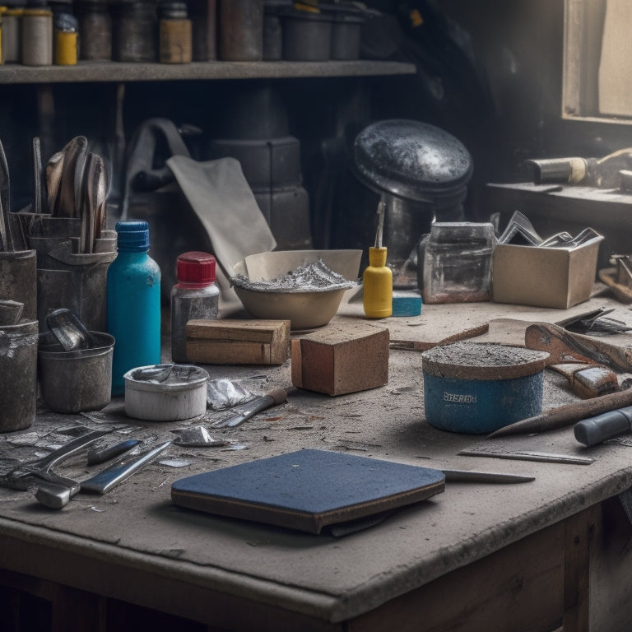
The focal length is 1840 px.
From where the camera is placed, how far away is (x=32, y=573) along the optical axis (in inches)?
95.4

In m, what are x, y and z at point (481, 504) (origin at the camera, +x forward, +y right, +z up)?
(2.51, 0.23, -0.26)

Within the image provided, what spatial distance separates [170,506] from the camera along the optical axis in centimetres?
249

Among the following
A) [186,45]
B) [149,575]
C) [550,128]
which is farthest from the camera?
[550,128]

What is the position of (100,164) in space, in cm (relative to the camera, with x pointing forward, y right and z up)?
(330, -39, 27)

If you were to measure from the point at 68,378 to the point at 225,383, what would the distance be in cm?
39

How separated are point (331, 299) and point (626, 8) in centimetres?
267

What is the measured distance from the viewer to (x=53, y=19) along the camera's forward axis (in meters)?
5.02

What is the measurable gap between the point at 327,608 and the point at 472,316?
2611mm

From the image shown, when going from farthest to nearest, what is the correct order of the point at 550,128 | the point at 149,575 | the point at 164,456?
the point at 550,128
the point at 164,456
the point at 149,575

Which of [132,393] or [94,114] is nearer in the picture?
[132,393]

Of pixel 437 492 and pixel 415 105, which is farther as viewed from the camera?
pixel 415 105

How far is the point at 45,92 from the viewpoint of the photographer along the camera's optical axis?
5.21 m

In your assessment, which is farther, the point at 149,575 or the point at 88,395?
the point at 88,395

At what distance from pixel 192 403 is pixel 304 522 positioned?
3.13ft

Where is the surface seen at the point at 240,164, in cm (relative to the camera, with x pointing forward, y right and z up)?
(605, -25, 50)

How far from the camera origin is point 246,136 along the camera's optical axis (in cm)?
618

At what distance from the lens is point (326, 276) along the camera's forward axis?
13.9 feet

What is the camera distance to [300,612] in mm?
2032

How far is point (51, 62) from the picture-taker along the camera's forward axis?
4.96 meters

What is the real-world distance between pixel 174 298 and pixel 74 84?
6.17 ft

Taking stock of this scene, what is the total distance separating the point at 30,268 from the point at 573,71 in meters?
3.87

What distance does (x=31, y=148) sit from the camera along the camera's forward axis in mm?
5385
